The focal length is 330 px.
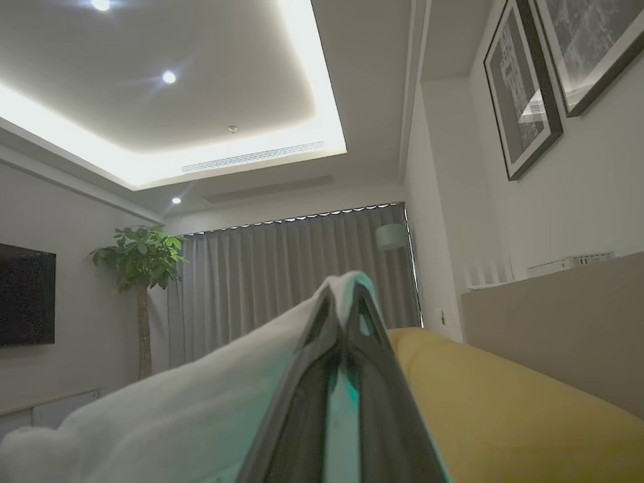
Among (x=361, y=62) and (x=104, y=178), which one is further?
(x=104, y=178)

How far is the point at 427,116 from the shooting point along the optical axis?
1.963 metres

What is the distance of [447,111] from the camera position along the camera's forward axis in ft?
6.375

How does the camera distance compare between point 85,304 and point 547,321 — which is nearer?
point 547,321

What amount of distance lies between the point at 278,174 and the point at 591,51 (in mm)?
3037

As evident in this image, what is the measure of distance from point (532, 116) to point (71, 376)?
3.622 m

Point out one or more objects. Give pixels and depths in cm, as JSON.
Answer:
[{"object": "beige ledge", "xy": [617, 321], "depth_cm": 50.1}, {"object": "yellow cushion", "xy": [516, 416], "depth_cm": 43.9}]

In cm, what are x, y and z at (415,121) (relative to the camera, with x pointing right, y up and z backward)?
(68.3, 87.1, -243.8)

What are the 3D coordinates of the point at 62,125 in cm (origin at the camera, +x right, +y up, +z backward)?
(-210.3, 94.2, -281.0)

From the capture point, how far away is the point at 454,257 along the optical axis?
1742 millimetres

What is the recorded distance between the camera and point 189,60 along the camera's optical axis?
2.251 meters

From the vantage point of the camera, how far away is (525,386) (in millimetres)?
572

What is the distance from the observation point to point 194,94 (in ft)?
8.431

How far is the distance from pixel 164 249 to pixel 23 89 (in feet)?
5.521

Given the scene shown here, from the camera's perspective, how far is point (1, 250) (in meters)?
2.356

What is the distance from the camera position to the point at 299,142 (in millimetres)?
3248

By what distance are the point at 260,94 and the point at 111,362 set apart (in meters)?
2.800

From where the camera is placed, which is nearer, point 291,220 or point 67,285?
point 67,285
